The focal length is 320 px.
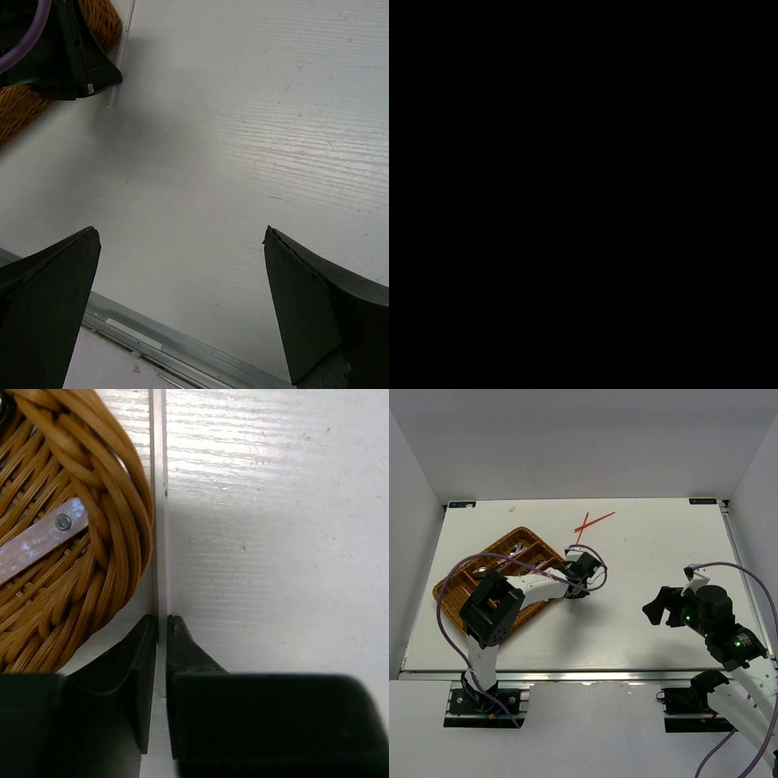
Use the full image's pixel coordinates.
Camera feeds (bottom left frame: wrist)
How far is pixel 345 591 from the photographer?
15.3 centimetres

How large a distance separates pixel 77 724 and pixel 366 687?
0.556ft

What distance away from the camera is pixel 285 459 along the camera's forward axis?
13.5 cm

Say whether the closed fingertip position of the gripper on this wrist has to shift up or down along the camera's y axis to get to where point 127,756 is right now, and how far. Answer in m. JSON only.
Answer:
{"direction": "down", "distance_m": 0.020}

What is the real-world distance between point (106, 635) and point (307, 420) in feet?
0.419

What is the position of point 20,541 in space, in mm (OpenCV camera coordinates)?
(-68, -16, 120)

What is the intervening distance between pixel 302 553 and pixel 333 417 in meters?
0.056

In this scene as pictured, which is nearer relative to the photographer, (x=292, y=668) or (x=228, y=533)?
(x=228, y=533)

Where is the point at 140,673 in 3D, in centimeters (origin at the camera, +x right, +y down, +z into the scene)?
(-1.4, 2.3, 7.9)

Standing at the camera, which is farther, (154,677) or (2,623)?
(2,623)

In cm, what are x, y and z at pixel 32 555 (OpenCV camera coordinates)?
(-6.4, -1.1, 12.1)

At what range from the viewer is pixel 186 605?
14.8 centimetres

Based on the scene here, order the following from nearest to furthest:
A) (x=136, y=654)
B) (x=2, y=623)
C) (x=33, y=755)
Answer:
(x=33, y=755), (x=136, y=654), (x=2, y=623)

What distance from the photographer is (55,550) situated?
0.125 m

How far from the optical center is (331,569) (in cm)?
15.0

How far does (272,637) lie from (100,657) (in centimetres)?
9.2

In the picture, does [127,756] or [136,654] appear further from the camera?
[136,654]

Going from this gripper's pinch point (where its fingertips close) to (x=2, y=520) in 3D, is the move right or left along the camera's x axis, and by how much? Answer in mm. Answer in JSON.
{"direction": "left", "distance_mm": 62}

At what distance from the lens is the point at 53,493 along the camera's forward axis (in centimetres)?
12.1

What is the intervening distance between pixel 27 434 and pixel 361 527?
144 mm

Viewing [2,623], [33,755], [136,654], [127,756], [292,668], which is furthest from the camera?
[292,668]

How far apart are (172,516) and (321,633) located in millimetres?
91

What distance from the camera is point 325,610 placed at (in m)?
0.155

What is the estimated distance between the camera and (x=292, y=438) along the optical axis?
13.3cm

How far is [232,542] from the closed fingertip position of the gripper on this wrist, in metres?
0.048

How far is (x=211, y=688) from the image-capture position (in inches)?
1.32

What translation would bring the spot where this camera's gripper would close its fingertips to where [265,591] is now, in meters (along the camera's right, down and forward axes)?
(0.048, -0.015, 0.001)
